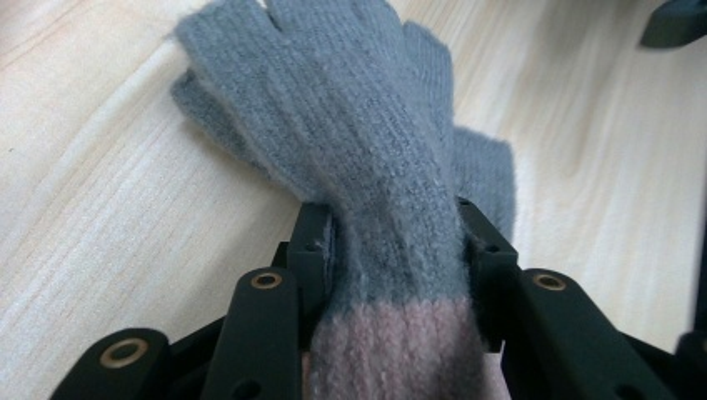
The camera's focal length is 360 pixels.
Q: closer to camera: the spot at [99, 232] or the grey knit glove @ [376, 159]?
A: grey knit glove @ [376, 159]
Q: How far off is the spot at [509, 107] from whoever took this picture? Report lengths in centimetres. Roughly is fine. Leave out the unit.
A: 15
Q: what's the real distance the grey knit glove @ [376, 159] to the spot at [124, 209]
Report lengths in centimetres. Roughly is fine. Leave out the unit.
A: 8
